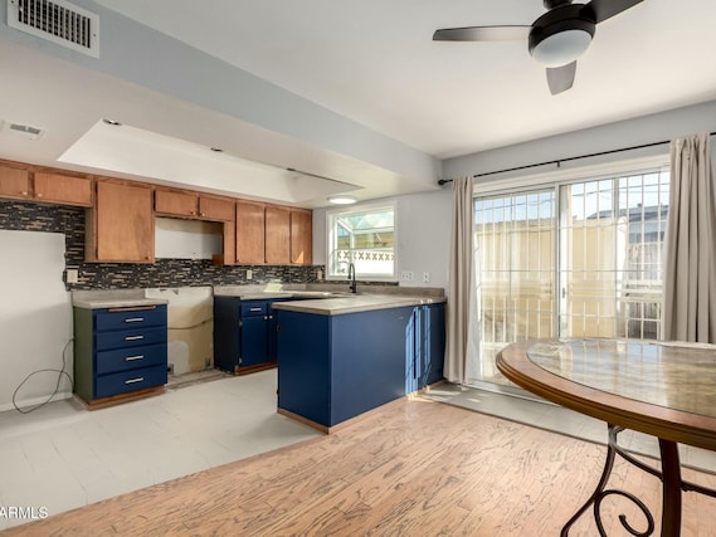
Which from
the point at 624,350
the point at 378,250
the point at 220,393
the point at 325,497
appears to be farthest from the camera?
the point at 378,250

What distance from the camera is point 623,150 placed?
9.73 feet

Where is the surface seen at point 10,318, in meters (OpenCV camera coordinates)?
(-3.04, 0.44, 3.29)

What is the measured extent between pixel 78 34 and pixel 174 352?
11.2 ft

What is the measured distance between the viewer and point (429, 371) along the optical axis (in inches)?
150

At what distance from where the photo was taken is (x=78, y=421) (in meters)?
2.98

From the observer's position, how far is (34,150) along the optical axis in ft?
9.19

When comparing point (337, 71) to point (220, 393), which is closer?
point (337, 71)

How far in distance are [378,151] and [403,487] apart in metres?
2.53

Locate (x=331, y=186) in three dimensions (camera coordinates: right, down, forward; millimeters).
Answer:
(-313, -974, 4436)

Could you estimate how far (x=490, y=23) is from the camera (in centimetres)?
185

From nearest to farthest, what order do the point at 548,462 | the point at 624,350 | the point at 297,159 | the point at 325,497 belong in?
the point at 624,350 < the point at 325,497 < the point at 548,462 < the point at 297,159

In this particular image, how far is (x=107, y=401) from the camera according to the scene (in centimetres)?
330

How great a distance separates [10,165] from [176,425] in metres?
2.48

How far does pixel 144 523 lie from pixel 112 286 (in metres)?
2.76

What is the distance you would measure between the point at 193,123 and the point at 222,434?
7.11 ft

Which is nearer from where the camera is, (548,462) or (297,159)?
(548,462)

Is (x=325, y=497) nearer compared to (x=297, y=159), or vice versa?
(x=325, y=497)

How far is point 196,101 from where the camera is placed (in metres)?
2.06

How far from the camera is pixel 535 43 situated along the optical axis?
5.01 feet

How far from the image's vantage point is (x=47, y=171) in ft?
10.5

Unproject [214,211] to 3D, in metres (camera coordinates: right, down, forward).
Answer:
(-1.69, -0.67, 4.41)

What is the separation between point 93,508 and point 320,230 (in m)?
4.04
